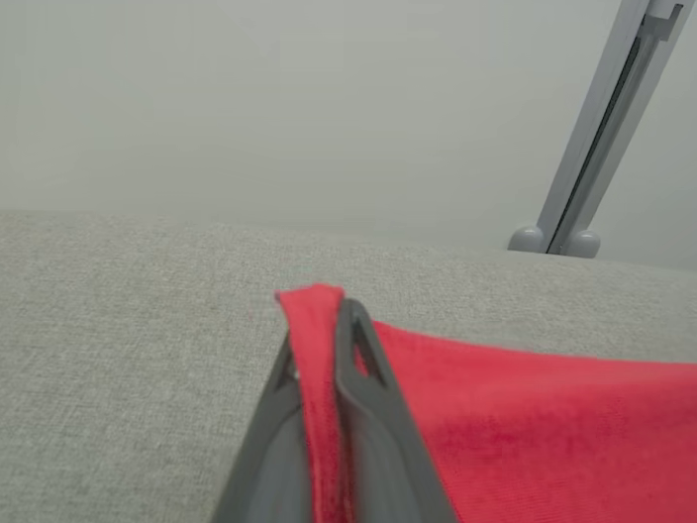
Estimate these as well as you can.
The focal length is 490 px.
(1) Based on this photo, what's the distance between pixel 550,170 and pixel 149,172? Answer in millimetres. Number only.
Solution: 479
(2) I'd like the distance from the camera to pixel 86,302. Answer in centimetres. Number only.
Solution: 23.3
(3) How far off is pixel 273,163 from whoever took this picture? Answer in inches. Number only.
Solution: 22.7
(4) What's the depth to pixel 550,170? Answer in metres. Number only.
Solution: 0.581
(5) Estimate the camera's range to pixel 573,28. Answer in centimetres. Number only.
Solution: 49.8
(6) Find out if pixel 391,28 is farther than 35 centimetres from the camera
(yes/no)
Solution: Yes
